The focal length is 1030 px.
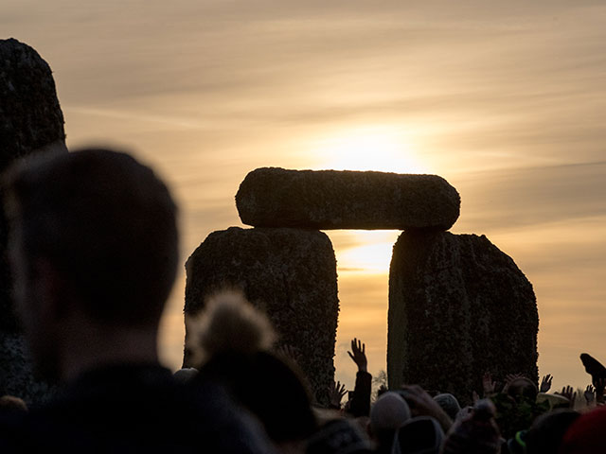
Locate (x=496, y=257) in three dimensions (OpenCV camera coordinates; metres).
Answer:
(2.73, 0.43, 14.52)

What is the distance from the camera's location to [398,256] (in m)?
14.4

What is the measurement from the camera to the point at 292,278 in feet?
42.2

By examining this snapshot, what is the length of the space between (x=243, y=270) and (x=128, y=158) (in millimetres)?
11252

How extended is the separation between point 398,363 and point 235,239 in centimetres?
323

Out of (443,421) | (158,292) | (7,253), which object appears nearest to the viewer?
(158,292)

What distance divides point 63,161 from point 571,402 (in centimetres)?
551

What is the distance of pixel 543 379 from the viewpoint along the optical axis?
32.5 ft

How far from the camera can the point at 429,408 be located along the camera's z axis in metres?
4.31

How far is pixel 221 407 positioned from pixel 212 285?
11.5 meters

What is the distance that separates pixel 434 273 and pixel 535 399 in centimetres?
753

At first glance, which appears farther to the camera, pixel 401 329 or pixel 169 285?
pixel 401 329

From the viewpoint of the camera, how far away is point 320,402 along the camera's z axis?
12.8 meters

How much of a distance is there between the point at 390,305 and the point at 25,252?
13.4m

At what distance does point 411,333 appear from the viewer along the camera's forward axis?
1394 centimetres

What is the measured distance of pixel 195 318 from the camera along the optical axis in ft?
42.3

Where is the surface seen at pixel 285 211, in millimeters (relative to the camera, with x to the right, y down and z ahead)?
(-224, -199, 13156)

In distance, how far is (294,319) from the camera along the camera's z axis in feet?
42.1

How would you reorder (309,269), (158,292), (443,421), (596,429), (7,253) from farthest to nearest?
(309,269) → (7,253) → (443,421) → (596,429) → (158,292)

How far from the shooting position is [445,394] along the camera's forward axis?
6258 mm

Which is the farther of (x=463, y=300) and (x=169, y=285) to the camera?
(x=463, y=300)

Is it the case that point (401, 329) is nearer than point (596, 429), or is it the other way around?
point (596, 429)

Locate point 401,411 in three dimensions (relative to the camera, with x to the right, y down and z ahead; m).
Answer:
(0.40, 0.75, 4.19)
